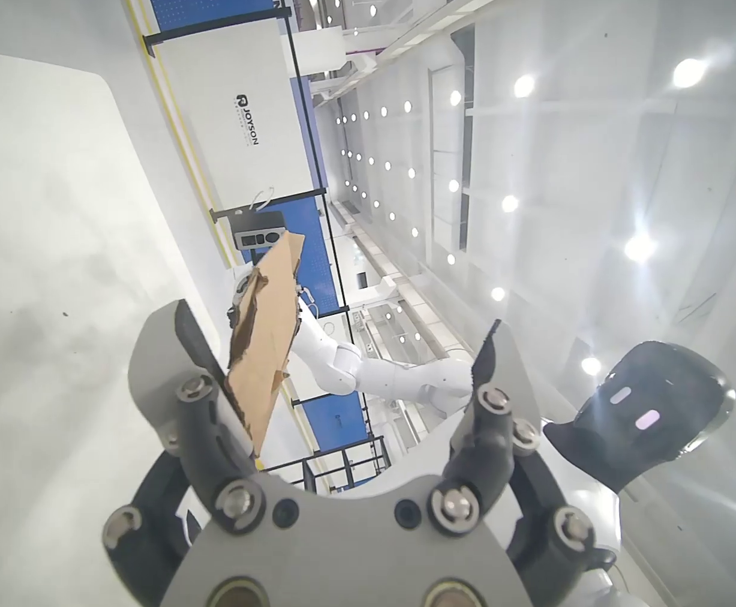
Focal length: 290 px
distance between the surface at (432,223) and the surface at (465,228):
0.9m
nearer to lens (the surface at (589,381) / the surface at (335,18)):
The surface at (589,381)
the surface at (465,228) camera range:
5.8m
